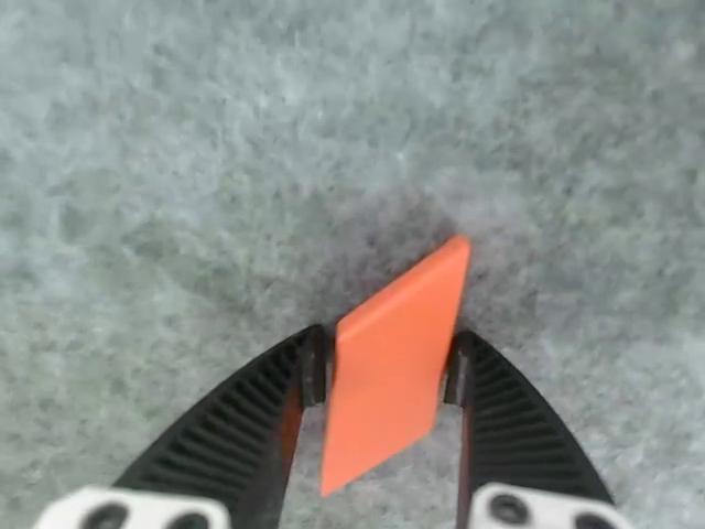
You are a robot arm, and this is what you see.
the orange parallelogram at (396, 359) camera range (millimeters) = 123
point-to-point distance point (159, 355)–the orange parallelogram at (396, 359) (millimeters) = 65
point (159, 355) observed depth (millimeters) = 137
farthest of point (237, 120) and point (610, 378) = point (610, 378)
distance from camera to point (598, 225) (millimeters) = 124
